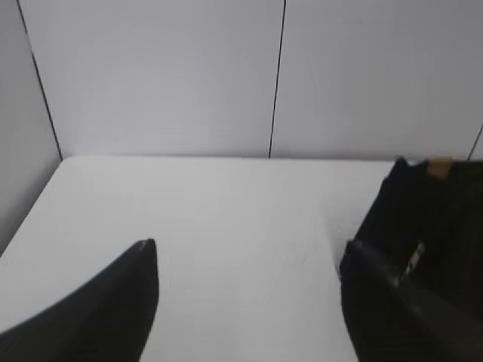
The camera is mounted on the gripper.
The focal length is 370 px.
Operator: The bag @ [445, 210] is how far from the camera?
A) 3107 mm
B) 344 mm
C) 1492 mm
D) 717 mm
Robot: B)
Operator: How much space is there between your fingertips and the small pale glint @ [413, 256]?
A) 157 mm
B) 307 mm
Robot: B)
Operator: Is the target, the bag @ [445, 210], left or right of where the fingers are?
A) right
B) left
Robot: A)
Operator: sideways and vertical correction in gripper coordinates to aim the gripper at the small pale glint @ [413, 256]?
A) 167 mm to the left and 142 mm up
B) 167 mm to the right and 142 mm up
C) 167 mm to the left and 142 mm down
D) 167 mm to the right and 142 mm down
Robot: D)
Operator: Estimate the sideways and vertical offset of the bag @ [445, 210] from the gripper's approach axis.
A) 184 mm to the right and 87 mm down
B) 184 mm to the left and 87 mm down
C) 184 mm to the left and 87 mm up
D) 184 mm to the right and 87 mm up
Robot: A)
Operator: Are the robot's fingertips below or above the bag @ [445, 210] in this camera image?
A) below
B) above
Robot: A)
